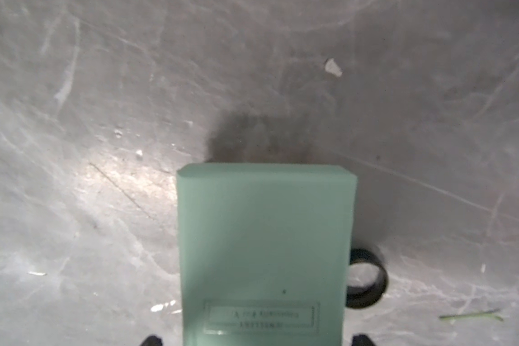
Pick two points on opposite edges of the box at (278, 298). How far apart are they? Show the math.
True size: about 4.8 cm
Edges: (181, 296), (345, 300)
Size in pixels = sqrt((345 - 181)^2 + (300 - 296)^2) = 164 px
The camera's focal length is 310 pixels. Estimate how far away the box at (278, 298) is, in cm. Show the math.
Depth = focal length * true size / size in pixels = 310 * 4.8 / 164 = 9.1 cm
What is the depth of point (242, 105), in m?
0.103
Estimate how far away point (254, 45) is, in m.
0.097
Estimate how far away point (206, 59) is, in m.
0.098
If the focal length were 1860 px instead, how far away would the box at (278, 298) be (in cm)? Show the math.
Depth = focal length * true size / size in pixels = 1860 * 4.8 / 164 = 54.4 cm
